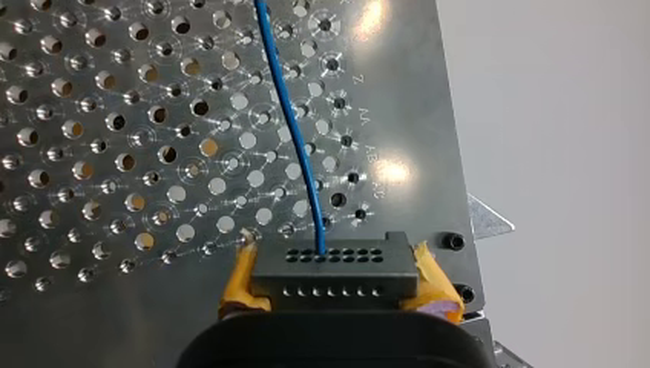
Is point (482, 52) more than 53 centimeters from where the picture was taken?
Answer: no
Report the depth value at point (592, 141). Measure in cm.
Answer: 29.2 centimeters
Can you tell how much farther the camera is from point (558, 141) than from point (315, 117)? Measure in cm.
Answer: 4.8 centimeters
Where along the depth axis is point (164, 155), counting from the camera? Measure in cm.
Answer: 23.0 centimeters
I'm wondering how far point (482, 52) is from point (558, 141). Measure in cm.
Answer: 7.5 centimeters
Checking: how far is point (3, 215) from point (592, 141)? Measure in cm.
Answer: 33.1 centimeters
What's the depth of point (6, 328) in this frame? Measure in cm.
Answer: 22.2 centimeters
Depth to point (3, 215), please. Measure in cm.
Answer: 21.9 centimeters
